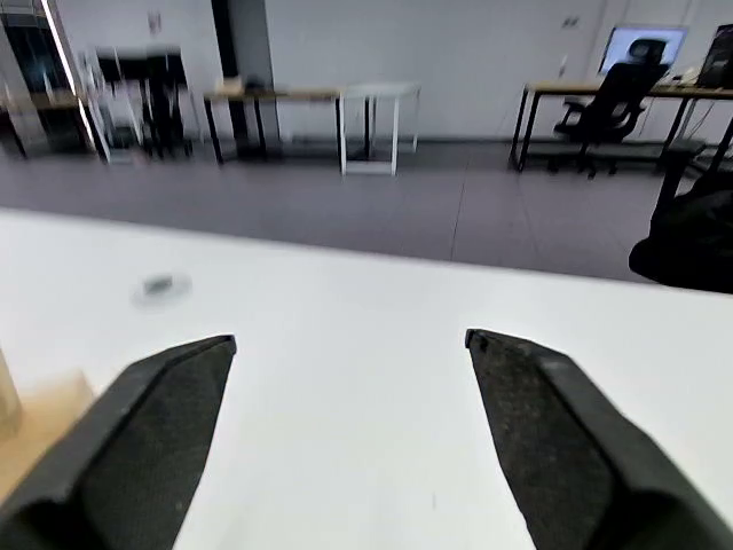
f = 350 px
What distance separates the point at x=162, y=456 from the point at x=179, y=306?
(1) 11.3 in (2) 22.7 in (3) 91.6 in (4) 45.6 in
(1)
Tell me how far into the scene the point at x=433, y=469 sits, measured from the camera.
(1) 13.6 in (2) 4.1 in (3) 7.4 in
(3)
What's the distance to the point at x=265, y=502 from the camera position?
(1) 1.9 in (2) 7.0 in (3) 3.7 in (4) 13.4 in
(2)
